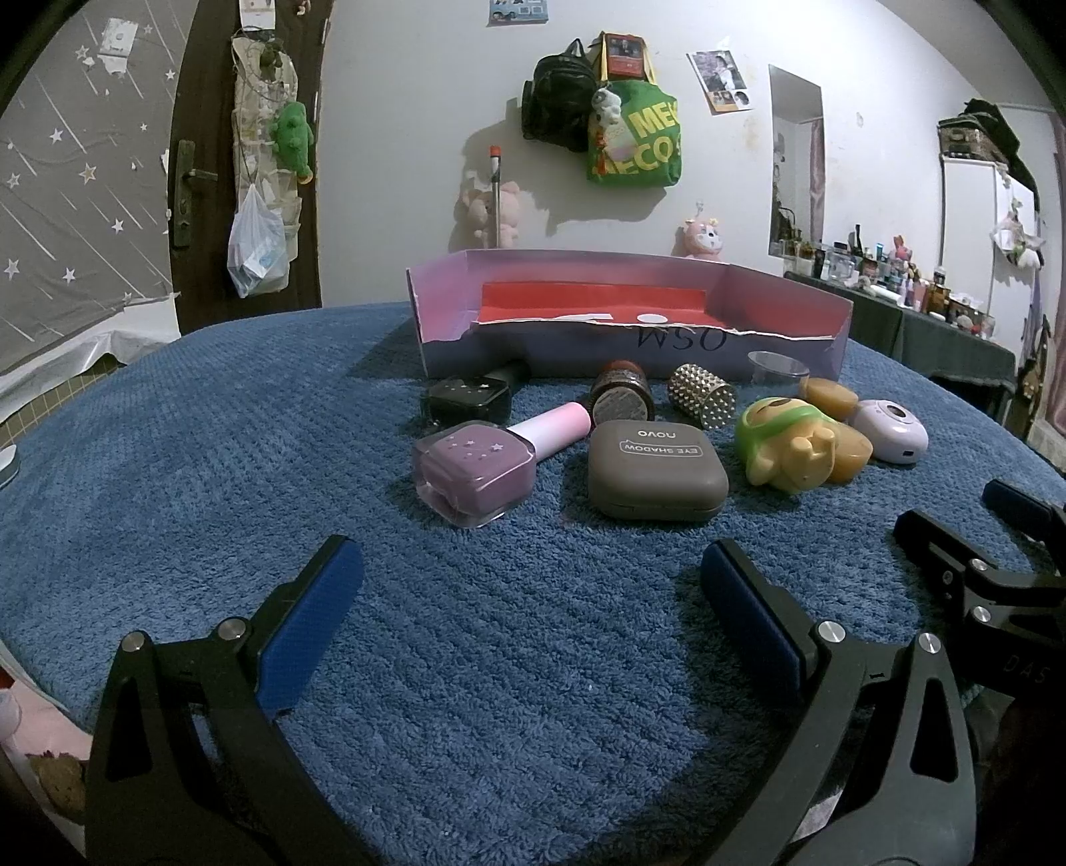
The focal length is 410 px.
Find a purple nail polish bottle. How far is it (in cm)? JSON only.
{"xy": [475, 470], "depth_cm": 12.7}
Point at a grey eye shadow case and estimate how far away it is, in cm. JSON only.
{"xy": [649, 470], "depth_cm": 12.9}
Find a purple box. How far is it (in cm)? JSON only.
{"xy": [468, 335], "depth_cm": 22.5}
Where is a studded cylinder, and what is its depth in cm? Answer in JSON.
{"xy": [697, 392], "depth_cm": 18.8}
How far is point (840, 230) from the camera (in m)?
1.274
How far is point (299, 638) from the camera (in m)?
0.070
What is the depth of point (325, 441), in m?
0.176
